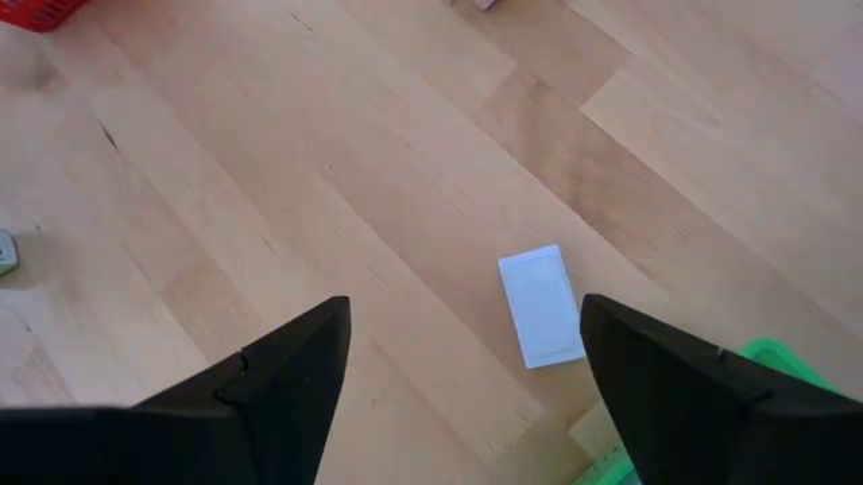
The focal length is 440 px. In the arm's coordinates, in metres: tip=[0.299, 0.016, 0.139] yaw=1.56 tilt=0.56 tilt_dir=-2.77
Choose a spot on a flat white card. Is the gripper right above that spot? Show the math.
Flat white card: pixel (542, 306)
Spot straight below the gripper: (507, 311)
Offset right in the picture ≈ 0.020 m
Offset up in the picture ≈ 0.002 m
Picture right, in the arm's axes = (cos(yaw), sin(yaw)) = (cos(1.56), sin(1.56)) = (0.011, 1.000)
Picture up, in the arm's axes = (-sin(yaw), cos(yaw)) = (-1.000, 0.011)
Move = offset right × picture right + offset up × picture up = 0.020 × (0.011, 1.000) + 0.002 × (-1.000, 0.011) = (-0.002, 0.020) m
Goal = tip + move = (0.299, 0.016) + (-0.002, 0.020) = (0.297, 0.036) m
Distance to move = √((-0.002)² + 0.020²) = 0.02010 m
Lined up (within 0.02 m)? 0.02010 ≥ 0.02, so no
